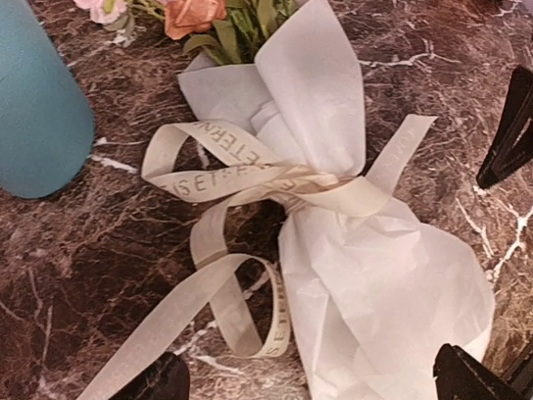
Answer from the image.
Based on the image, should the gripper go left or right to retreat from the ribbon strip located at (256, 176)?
right
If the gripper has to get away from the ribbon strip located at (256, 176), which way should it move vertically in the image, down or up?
down
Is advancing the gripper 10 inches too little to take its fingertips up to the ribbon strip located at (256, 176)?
no
